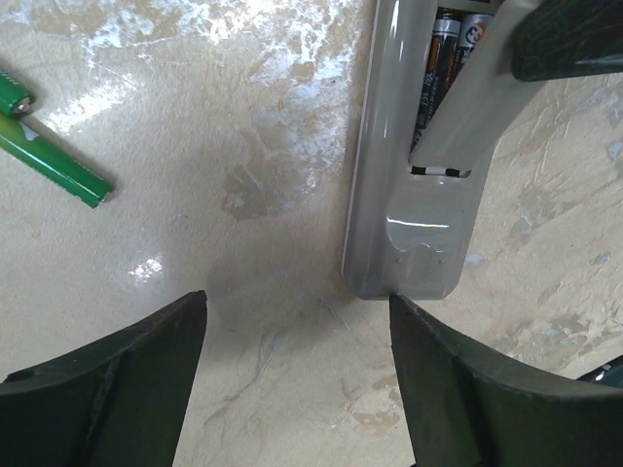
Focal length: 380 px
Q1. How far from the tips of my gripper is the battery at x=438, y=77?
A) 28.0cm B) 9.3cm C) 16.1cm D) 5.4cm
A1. B

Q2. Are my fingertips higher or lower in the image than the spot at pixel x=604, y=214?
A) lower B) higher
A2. A

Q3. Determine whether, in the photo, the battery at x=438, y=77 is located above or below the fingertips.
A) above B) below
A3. A

